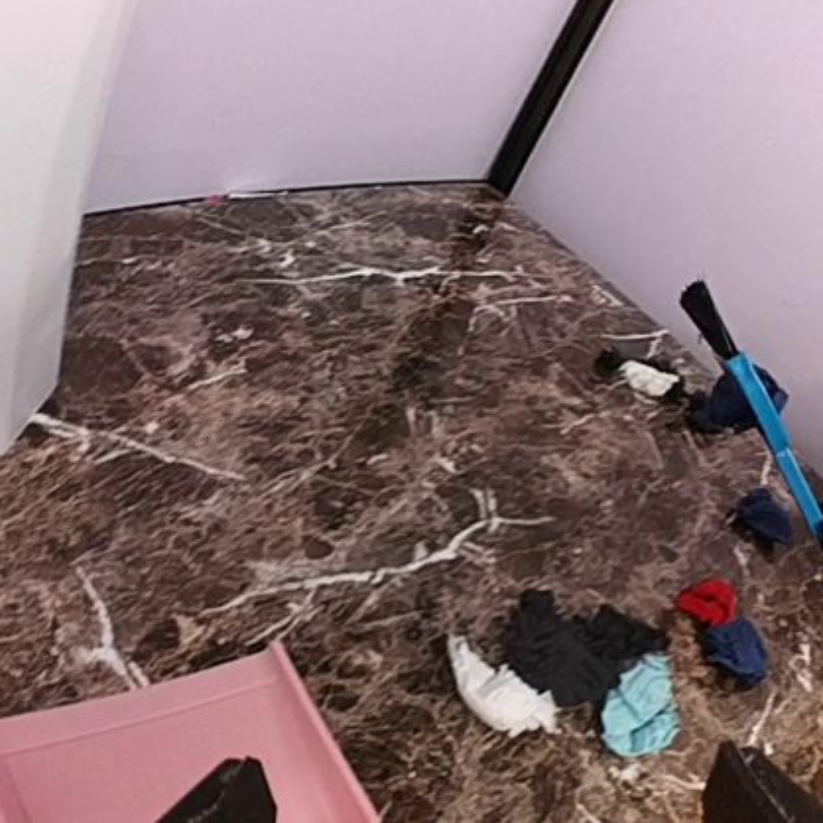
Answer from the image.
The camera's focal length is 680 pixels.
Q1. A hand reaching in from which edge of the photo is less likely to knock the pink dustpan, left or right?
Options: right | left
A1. right

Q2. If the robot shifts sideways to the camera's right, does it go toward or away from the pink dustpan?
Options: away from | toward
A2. away from

